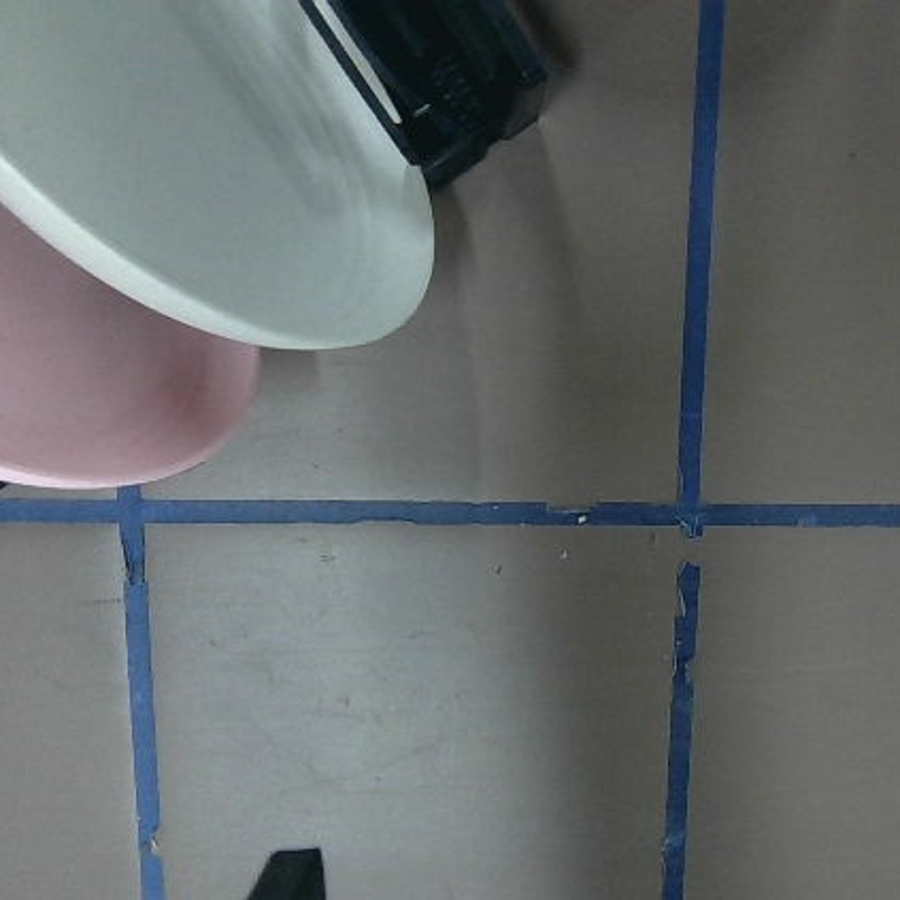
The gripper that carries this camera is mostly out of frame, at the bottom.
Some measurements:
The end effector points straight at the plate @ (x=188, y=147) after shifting 0.124m left and 0.154m up.
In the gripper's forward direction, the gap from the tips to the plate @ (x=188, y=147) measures 0.164m.
